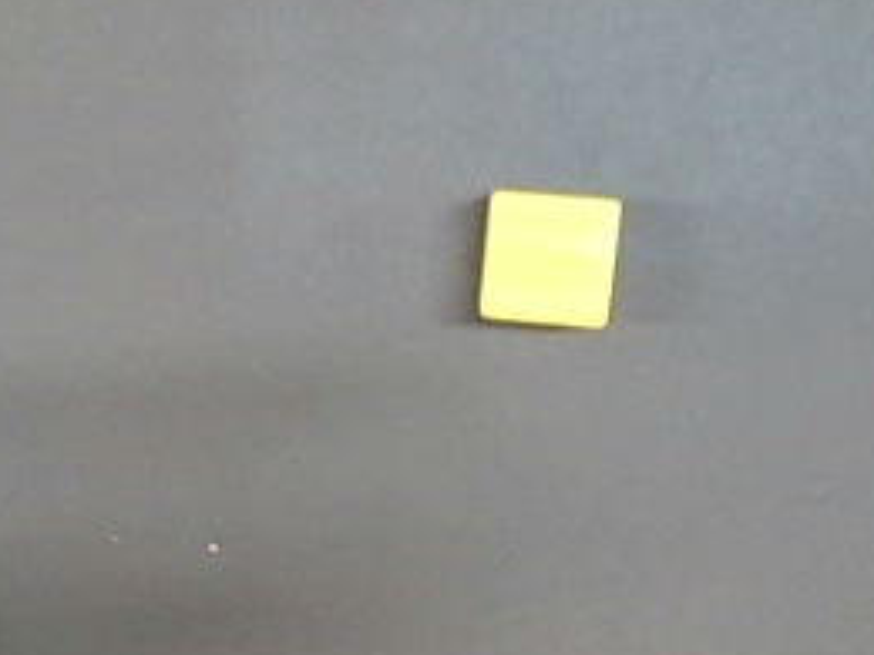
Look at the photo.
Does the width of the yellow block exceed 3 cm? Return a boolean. true
